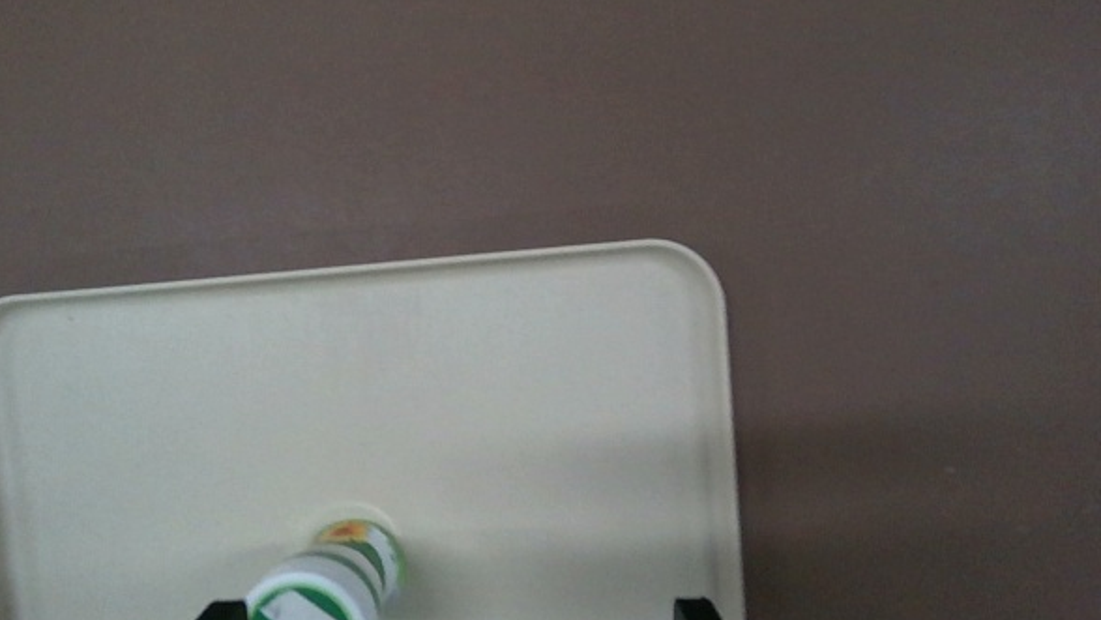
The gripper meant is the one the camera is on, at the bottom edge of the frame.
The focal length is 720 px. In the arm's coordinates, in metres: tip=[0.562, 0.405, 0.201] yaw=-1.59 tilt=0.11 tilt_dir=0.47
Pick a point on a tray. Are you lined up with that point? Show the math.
Tray: at (525, 407)
Where the gripper would land: (515, 449)
Offset right in the picture: about 0.005 m
Offset up in the picture: about 0.021 m
Picture right, in the arm's axes = (cos(yaw), sin(yaw)) = (cos(-1.59), sin(-1.59)) = (-0.019, -1.000)
Picture up, in the arm's axes = (-sin(yaw), cos(yaw)) = (1.000, -0.019)
Move = offset right * picture right + offset up * picture up = 0.005 * (-0.019, -1.000) + 0.021 * (1.000, -0.019) = (0.021, -0.005) m
Goal = tip + move = (0.562, 0.405) + (0.021, -0.005) = (0.583, 0.400) m
Length of the move = sqrt(0.021^2 + (-0.005)^2) = 0.022 m
Lined up (within 0.02 m)? 0.022 >= 0.02, so no
